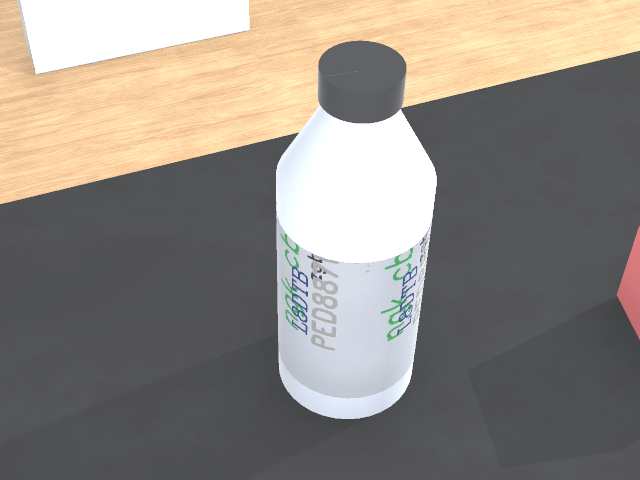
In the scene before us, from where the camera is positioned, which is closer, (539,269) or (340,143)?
(340,143)

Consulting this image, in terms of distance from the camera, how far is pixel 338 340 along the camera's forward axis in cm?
40.7

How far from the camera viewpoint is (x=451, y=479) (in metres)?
0.424

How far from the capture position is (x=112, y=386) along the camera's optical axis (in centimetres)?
45.4

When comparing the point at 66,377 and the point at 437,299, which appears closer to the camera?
the point at 66,377

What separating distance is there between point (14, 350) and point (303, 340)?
14.1 cm

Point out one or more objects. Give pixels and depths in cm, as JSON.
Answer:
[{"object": "bottle", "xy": [352, 238], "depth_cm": 36.7}]

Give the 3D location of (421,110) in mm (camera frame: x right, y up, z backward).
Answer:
(59, 75, -597)

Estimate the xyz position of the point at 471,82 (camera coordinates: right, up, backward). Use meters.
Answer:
(0.245, 0.255, -1.674)

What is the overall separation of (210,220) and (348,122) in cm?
19.1

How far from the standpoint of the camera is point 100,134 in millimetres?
1563

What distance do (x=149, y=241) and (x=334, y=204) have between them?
0.180 metres

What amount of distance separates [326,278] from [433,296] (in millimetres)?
123

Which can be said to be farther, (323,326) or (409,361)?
(409,361)

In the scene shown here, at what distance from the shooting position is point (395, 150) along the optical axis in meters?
0.361

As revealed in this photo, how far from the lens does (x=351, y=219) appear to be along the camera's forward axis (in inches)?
14.30

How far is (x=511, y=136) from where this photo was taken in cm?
58.2

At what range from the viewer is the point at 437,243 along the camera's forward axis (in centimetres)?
52.1
